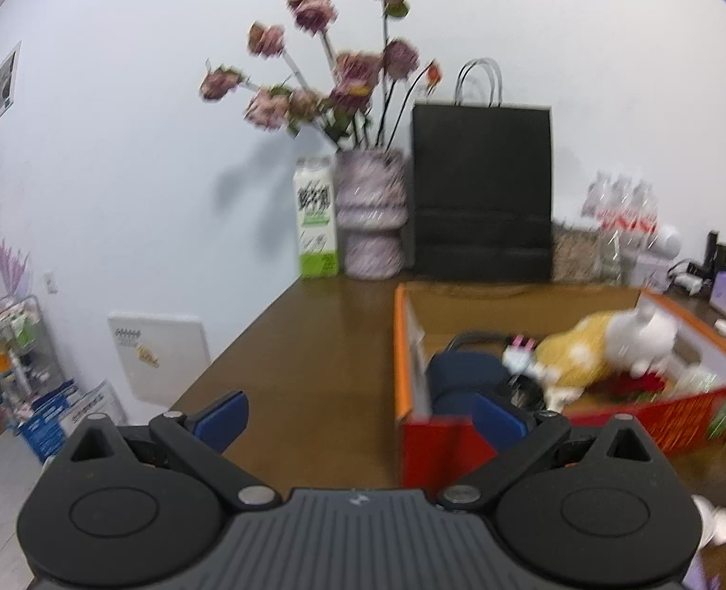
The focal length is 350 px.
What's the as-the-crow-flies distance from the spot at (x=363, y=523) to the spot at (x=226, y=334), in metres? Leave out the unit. 0.928
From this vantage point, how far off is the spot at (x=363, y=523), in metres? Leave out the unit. 0.050
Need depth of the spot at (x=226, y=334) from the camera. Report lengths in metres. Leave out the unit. 0.899
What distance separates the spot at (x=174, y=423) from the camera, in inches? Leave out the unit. 3.3
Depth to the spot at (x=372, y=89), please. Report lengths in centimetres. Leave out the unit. 48.5
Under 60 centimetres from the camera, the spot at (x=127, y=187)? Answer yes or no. No
